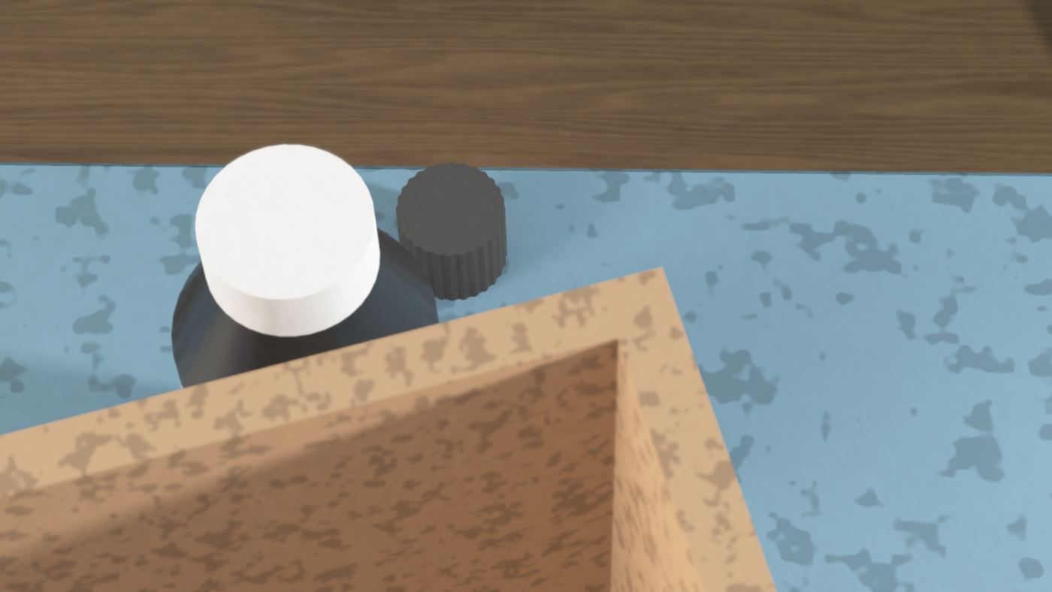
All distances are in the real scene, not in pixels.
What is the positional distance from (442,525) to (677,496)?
0.173 feet

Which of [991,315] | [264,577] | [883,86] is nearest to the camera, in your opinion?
[264,577]

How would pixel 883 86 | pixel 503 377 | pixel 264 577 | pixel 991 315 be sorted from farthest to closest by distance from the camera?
pixel 883 86 → pixel 991 315 → pixel 264 577 → pixel 503 377

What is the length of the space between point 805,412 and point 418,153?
0.78m

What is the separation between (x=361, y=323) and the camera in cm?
45.6

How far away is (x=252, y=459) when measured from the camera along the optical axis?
1.065ft

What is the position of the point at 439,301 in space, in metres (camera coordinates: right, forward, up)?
(-0.019, 0.581, -0.001)

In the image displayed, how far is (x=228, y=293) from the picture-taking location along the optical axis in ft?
1.45

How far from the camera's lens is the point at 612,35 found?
136.4 centimetres

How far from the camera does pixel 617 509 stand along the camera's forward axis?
36.4cm

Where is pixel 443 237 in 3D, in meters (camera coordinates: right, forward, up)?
(-0.017, 0.565, 0.012)

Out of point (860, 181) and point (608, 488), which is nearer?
point (608, 488)

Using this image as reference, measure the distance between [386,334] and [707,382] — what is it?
0.13 metres

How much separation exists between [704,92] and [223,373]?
35.58 inches

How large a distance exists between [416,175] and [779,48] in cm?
80.7

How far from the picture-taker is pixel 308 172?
1.474ft

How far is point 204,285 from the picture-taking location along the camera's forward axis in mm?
461

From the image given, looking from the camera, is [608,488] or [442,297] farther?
[442,297]

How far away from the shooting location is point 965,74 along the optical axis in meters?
1.35

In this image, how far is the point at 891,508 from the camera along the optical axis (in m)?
0.56

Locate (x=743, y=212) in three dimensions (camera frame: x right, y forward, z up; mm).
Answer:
(48, 590, 18)

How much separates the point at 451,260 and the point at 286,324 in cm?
12.3
